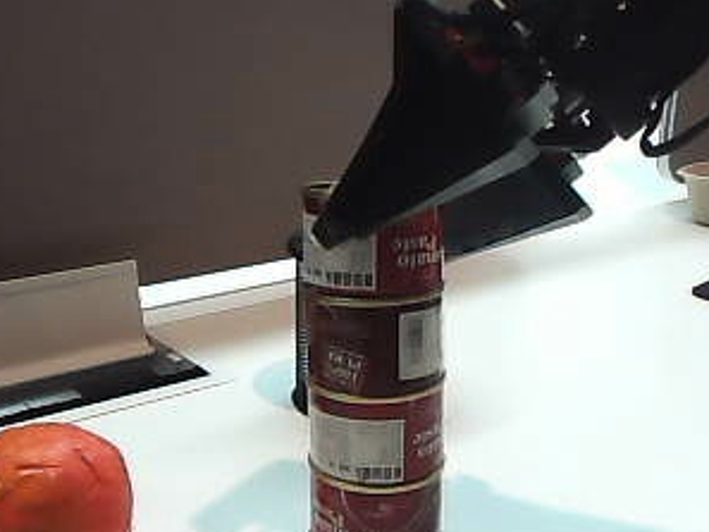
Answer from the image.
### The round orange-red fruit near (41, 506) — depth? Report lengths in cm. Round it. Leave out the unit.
42

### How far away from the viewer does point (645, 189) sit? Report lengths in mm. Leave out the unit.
1224

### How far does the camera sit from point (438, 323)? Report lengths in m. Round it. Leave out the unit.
0.40

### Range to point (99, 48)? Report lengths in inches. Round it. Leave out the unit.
29

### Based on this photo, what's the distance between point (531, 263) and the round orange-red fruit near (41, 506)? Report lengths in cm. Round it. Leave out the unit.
60

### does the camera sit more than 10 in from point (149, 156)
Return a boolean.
True

